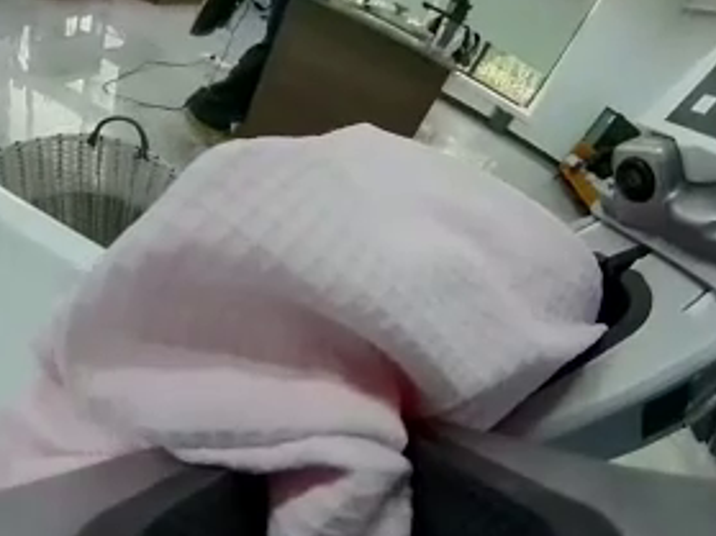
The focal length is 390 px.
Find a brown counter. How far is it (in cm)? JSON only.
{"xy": [340, 60], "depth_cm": 98.4}
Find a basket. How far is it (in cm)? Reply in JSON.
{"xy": [70, 180], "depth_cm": 70.4}
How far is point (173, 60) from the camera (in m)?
2.20
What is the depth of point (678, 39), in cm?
365.1
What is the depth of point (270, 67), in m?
1.03
